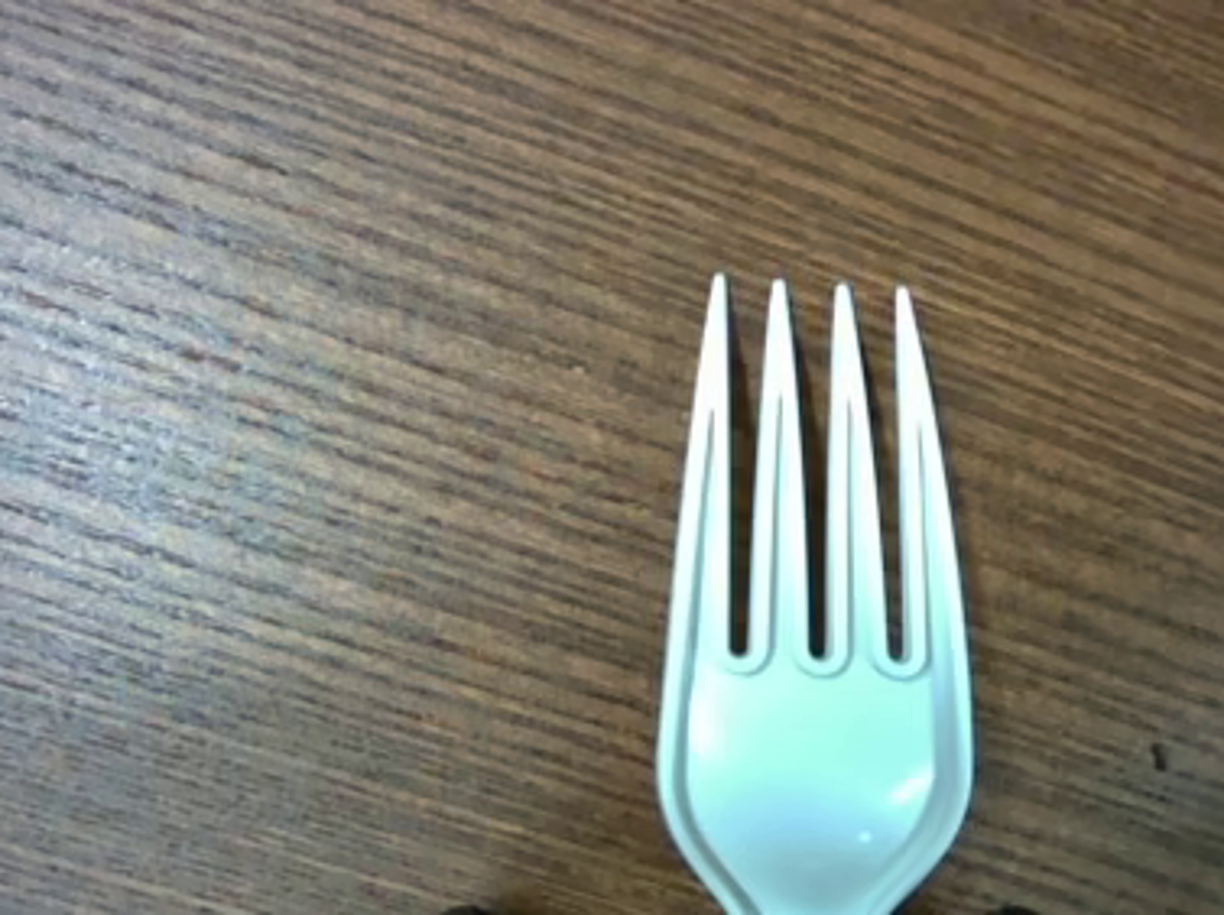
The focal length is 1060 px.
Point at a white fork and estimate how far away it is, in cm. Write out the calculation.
Location: (810, 744)
Endpoints: (660, 721), (969, 721)
Span in the image = 969 - 660 = 309 px
Real span ≈ 3.0 cm
Distance from the camera = focal length × real span / span in the image = 1060 × 3.0 / 309 = 10.3 cm
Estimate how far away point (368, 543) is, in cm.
10.1
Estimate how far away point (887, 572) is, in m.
0.105
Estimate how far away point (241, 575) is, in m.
0.100
